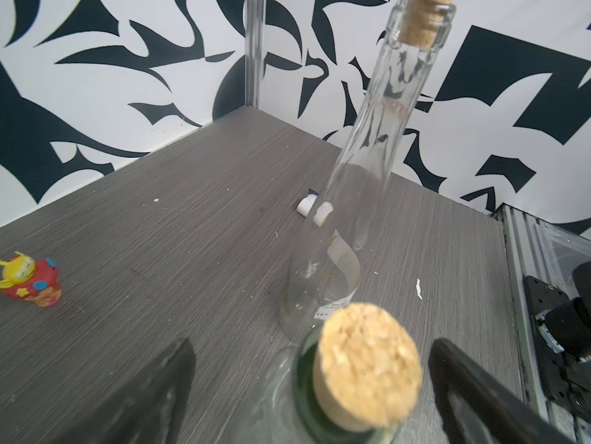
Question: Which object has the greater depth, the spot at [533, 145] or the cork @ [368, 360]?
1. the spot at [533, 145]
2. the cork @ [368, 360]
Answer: 1. the spot at [533, 145]

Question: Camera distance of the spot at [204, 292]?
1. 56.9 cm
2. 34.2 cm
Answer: 2. 34.2 cm

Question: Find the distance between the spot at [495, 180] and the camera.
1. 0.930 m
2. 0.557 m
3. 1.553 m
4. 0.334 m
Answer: 2. 0.557 m

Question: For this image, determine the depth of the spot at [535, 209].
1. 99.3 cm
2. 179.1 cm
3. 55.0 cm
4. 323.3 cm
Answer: 3. 55.0 cm

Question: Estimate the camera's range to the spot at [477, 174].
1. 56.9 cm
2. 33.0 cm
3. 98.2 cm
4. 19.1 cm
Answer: 1. 56.9 cm

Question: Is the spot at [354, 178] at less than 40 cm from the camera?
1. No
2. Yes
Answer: 2. Yes

